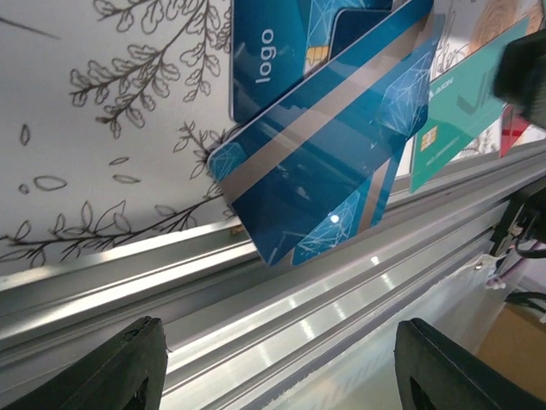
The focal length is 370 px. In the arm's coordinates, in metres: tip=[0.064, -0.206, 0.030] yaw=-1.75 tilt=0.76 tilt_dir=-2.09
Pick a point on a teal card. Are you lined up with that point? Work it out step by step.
Teal card: at (465, 108)
Where the gripper would land, going straight down: (220, 275)
Error right in the image ≈ 0.135 m
Error up in the image ≈ 0.012 m
Image right, in the arm's axes = (cos(yaw), sin(yaw)) = (cos(-1.75), sin(-1.75)) = (-0.178, -0.984)
Image up, in the arm's axes = (-sin(yaw), cos(yaw)) = (0.984, -0.178)
Move = error right · image right + error up · image up = 0.135 · (-0.178, -0.984) + 0.012 · (0.984, -0.178) = (-0.012, -0.135) m
New position = tip + move = (0.064, -0.206) + (-0.012, -0.135) = (0.052, -0.341) m
Distance to move = √((-0.012)² + (-0.135)²) = 0.136 m
Lined up (within 0.02 m)? 0.136 ≥ 0.02, so no
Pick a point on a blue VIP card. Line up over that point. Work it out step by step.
Blue VIP card: at (282, 23)
Where the gripper would land, going straight down: (220, 275)
Error right in the image ≈ 0.025 m
Error up in the image ≈ 0.065 m
Image right, in the arm's axes = (cos(yaw), sin(yaw)) = (cos(-1.75), sin(-1.75)) = (-0.178, -0.984)
Image up, in the arm's axes = (-sin(yaw), cos(yaw)) = (0.984, -0.178)
Move = error right · image right + error up · image up = 0.025 · (-0.178, -0.984) + 0.065 · (0.984, -0.178) = (0.060, -0.036) m
New position = tip + move = (0.064, -0.206) + (0.060, -0.036) = (0.124, -0.242) m
Distance to move = √(0.060² + (-0.036)²) = 0.070 m
Already lined up (within 0.02 m)? 0.070 ≥ 0.02, so no
